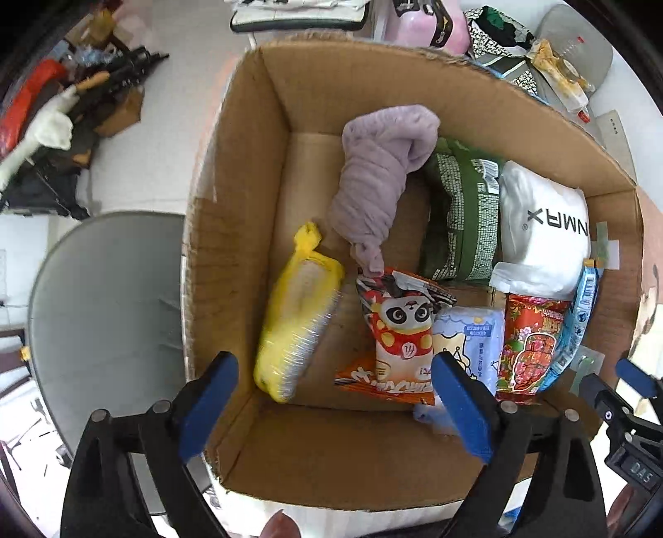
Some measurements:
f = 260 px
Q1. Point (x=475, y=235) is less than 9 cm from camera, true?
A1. No

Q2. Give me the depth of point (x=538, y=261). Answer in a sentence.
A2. The camera is 14.1 cm from point (x=538, y=261).

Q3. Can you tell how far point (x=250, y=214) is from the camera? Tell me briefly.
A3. About 13.8 cm.

